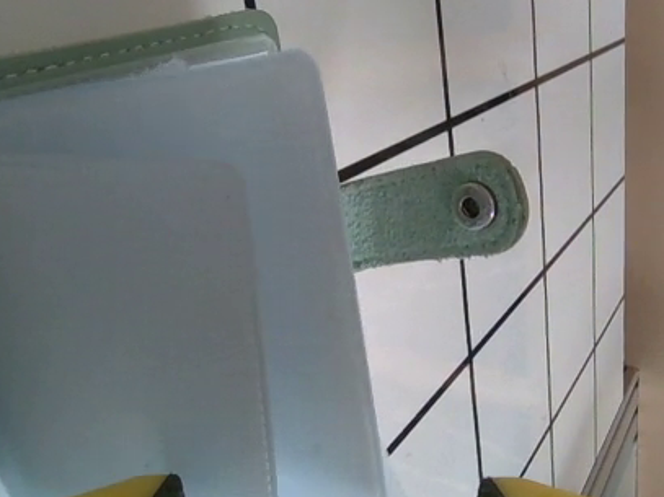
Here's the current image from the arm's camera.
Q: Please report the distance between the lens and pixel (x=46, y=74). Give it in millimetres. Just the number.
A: 114
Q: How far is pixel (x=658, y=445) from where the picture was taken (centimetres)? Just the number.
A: 61
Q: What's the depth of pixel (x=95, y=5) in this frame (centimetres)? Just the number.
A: 12
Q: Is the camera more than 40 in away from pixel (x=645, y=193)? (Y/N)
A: N.
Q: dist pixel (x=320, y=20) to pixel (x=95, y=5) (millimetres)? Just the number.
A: 72
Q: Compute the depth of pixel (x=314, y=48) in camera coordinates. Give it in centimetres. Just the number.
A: 18
